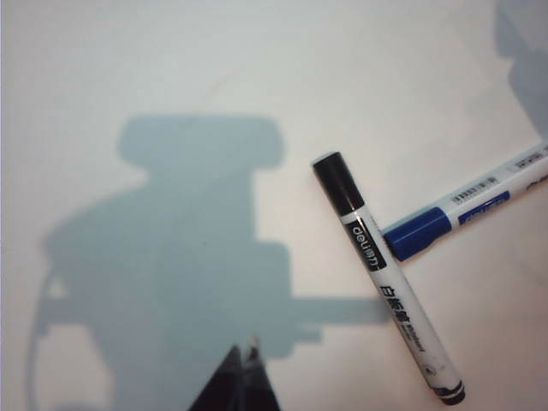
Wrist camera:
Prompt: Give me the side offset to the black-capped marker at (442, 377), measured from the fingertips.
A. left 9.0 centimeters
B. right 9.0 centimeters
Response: B

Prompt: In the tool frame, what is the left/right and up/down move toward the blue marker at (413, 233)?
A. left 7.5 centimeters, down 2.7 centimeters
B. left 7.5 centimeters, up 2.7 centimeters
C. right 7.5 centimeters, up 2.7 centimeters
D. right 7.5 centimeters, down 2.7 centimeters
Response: D

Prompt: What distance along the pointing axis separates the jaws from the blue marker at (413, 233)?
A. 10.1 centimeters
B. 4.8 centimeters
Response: A

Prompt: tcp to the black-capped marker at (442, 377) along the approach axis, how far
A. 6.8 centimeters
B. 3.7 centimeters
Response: A

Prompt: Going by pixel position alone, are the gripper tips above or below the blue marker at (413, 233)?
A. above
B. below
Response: B

